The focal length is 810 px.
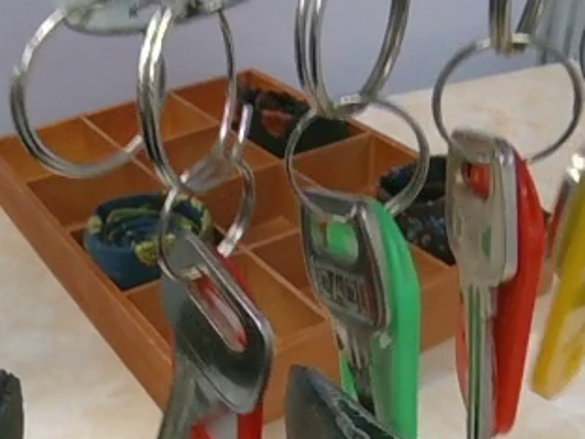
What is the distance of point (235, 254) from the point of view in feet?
1.63

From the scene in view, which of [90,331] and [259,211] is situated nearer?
[90,331]

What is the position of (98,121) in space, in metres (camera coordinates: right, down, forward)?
(-0.163, -0.082, 0.668)

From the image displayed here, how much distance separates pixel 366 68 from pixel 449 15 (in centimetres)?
9.9

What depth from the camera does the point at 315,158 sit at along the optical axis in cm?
60.6

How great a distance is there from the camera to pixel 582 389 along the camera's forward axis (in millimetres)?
467

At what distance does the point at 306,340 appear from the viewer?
0.42 metres

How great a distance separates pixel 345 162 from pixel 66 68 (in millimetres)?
276

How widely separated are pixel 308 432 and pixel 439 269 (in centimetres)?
36.1

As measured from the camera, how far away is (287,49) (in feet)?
2.59

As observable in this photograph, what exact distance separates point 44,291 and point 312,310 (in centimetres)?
20.3

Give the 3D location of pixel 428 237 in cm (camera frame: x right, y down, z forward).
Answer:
(7.8, 1.1, 49.6)

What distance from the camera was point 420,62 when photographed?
866 millimetres

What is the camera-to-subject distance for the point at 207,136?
64.3 cm

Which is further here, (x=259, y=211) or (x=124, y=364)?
(x=259, y=211)

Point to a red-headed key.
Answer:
(216, 364)

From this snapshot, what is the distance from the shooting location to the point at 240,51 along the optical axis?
77.1 cm
